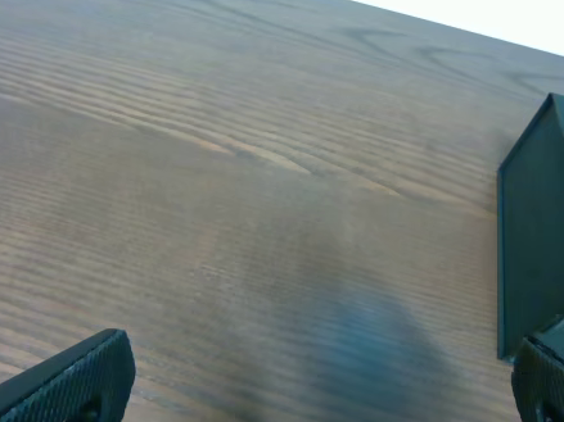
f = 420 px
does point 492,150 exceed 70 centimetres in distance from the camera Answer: no
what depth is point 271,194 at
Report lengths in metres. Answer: ~0.299 metres
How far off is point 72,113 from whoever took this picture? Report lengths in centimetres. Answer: ~32.9 centimetres
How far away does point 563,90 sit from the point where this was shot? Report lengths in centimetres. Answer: ~46.1 centimetres
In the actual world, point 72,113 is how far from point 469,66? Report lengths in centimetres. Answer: ~41.4 centimetres
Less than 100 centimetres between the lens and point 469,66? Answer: yes
